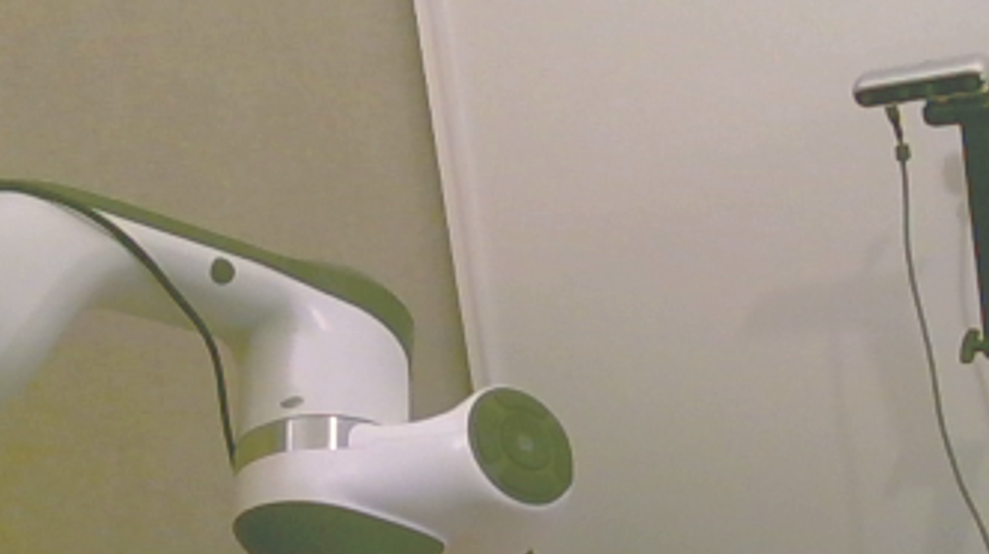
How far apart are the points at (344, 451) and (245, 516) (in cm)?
6.0
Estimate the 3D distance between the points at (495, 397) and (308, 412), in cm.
9.8
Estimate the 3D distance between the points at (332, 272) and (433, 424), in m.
0.110
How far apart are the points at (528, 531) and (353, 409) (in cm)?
11.4
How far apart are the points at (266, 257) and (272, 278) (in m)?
0.013
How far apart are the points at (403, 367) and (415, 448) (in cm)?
7.4
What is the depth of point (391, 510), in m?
0.601
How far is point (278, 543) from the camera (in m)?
0.595
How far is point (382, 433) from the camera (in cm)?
60.5
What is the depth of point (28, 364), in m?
0.487
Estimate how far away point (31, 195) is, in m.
0.522
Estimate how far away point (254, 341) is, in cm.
63.8
